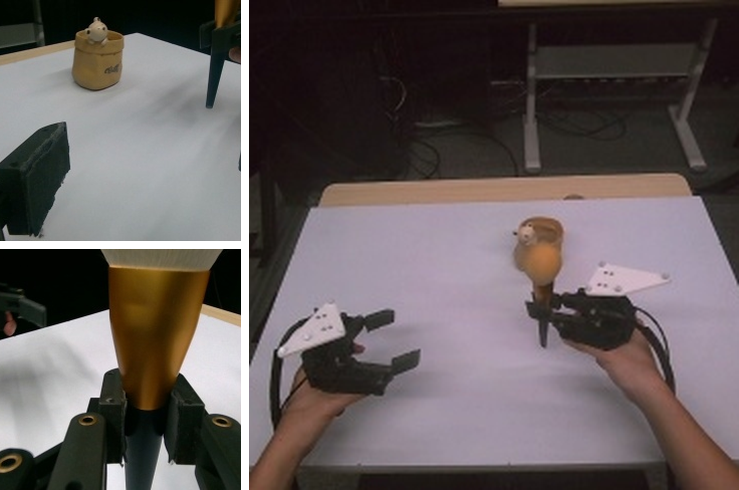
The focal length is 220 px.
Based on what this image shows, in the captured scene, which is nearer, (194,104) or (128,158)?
(128,158)

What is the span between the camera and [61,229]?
173mm

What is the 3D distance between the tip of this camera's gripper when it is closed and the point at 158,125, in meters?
0.184

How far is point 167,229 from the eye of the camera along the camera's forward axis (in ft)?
0.586

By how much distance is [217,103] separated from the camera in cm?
36.2

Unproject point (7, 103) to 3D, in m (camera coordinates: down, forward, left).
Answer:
(-0.022, 0.304, 0.152)

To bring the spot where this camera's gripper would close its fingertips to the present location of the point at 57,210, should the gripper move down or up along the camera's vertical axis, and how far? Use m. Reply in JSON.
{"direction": "down", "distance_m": 0.068}

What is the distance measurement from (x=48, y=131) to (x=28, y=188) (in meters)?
0.027

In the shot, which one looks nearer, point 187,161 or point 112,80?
point 187,161

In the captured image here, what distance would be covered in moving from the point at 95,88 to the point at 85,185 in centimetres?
18.0

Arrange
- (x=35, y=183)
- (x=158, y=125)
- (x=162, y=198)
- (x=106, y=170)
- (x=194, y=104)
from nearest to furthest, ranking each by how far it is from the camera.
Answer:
(x=35, y=183)
(x=162, y=198)
(x=106, y=170)
(x=158, y=125)
(x=194, y=104)

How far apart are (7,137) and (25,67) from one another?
0.191m

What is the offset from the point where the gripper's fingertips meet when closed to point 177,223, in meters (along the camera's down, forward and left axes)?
(0.081, 0.071, -0.031)

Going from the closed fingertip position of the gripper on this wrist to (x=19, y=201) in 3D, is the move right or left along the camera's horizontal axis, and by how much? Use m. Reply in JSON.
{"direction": "left", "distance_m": 0.047}

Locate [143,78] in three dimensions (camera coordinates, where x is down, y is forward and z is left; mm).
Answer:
(-79, 410, -45)

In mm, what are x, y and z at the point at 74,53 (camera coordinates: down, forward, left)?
(-104, 344, 70)

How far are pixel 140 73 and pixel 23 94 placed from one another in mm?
215

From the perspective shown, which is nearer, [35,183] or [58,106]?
[35,183]

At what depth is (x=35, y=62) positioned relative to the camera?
1.382ft

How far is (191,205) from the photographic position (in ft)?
0.652

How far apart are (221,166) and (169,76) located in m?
0.233

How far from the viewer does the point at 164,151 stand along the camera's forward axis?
255 millimetres

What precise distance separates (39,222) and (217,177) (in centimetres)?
20.5

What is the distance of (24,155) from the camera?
2.76 inches

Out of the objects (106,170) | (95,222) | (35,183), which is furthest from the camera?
(106,170)

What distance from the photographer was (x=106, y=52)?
1.067ft

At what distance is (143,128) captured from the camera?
11.33 inches
